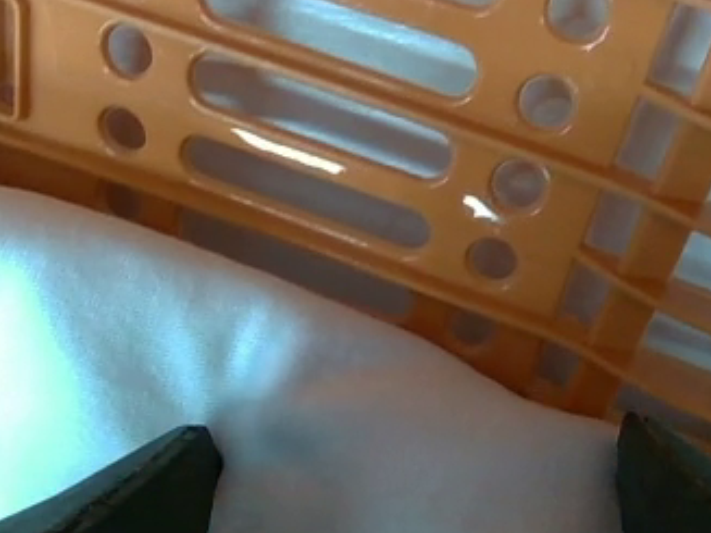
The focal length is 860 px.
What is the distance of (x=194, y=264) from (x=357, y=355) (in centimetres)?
3.3

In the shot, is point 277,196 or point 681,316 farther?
point 277,196

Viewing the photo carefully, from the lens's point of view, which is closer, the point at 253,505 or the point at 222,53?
the point at 253,505

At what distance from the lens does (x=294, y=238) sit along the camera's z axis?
0.185 meters

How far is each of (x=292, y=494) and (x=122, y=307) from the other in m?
0.042

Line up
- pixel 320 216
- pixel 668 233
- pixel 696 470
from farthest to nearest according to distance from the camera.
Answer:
pixel 320 216, pixel 668 233, pixel 696 470

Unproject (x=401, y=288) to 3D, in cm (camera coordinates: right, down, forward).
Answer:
(1.0, 0.5, 18.4)

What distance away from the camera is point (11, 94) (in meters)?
0.195

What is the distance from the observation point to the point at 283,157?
17.8 centimetres

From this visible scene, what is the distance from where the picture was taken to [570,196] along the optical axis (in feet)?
0.530

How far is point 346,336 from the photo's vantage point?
0.150m

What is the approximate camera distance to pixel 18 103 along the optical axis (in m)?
0.189

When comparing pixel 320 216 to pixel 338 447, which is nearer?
pixel 338 447

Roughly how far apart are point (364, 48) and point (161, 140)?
4.9 cm

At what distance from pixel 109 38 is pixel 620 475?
5.13 inches

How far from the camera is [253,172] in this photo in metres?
0.184

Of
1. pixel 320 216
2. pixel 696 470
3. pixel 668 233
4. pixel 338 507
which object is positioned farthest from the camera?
pixel 320 216

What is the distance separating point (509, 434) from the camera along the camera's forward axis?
0.145 meters

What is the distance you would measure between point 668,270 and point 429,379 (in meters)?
0.053

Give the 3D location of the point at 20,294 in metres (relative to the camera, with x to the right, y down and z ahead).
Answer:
(-0.055, 0.005, 0.149)

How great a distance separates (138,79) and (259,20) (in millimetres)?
30

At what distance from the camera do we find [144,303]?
0.149m

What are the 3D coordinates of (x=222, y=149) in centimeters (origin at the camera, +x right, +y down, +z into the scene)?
(-2.7, -2.4, 18.5)
